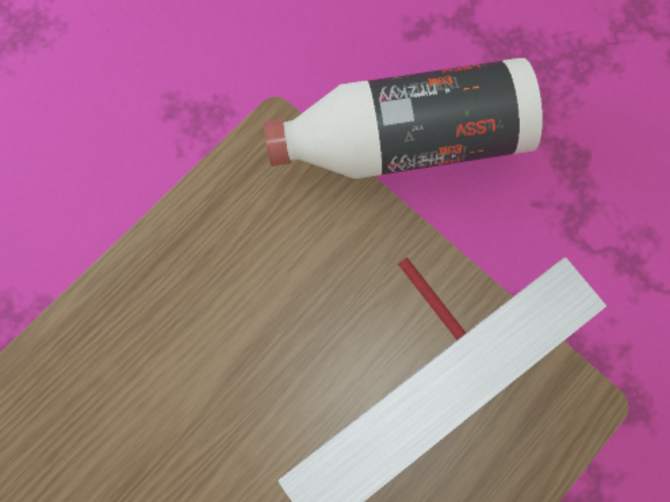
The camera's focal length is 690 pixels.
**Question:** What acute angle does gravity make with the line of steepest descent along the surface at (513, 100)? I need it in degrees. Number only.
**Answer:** 75

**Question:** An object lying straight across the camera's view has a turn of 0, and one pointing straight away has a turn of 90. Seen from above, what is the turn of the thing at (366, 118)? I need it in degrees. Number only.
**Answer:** 9

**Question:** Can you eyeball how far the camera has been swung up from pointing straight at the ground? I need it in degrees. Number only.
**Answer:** 13

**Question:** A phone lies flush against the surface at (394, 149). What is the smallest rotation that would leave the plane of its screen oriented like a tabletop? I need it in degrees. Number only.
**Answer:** 52

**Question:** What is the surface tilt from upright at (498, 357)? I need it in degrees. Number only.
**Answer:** 90

